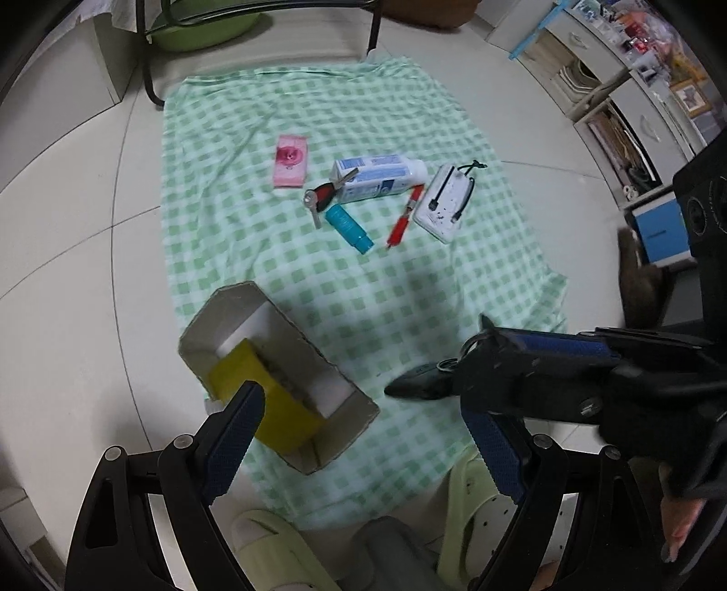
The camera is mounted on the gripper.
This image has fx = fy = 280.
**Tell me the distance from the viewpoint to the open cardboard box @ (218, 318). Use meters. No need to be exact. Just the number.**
0.23

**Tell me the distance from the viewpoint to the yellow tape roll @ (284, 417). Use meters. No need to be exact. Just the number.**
0.19

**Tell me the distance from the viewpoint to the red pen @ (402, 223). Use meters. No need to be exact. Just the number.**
0.36

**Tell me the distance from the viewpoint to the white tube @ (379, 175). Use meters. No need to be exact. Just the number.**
0.32

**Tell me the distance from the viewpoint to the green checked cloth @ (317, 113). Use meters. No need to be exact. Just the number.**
0.37

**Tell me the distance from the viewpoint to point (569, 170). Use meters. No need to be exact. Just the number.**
0.58

